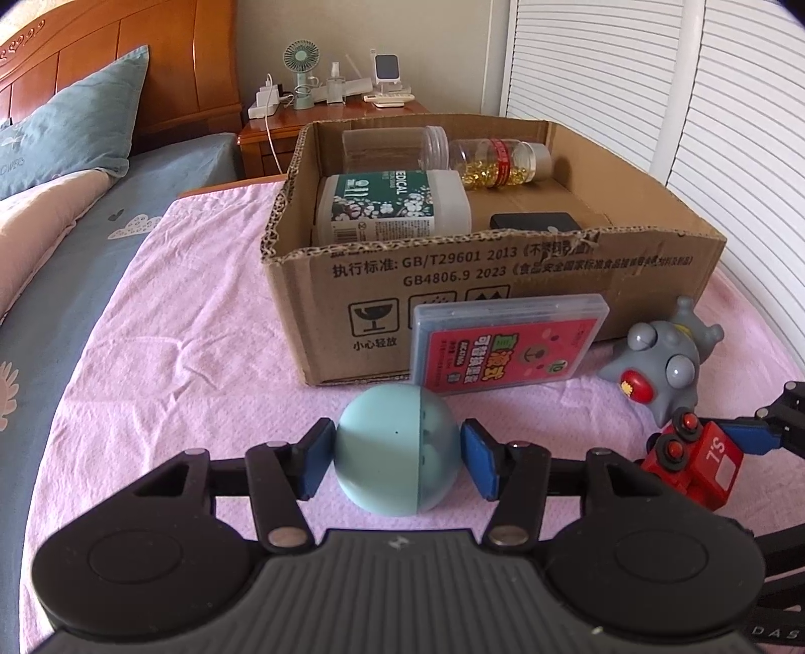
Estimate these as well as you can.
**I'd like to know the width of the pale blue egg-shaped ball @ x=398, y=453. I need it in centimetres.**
It measures about 4.8 centimetres.

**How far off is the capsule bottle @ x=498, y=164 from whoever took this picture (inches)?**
Estimated at 11.4 inches.

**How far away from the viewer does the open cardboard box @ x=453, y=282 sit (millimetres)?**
Maybe 147 millimetres.

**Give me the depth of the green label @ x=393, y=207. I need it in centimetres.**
Its depth is about 19.2 centimetres.

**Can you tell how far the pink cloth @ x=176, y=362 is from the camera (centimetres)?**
Depth: 19.3 centimetres.

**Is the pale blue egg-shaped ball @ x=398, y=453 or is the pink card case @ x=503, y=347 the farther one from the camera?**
The pink card case, I'd say.

